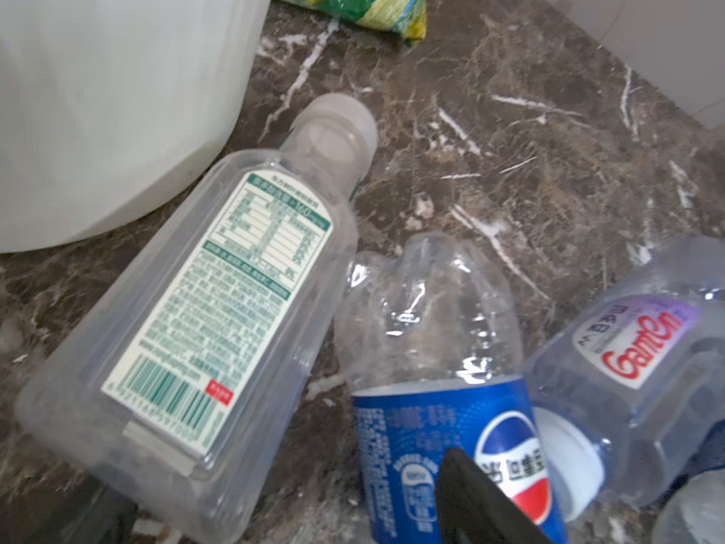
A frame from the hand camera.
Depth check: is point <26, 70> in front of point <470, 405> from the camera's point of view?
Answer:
yes
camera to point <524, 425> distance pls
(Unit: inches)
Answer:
around 4.8 in
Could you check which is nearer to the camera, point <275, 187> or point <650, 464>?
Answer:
point <275, 187>
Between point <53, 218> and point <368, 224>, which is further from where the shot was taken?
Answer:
point <368, 224>
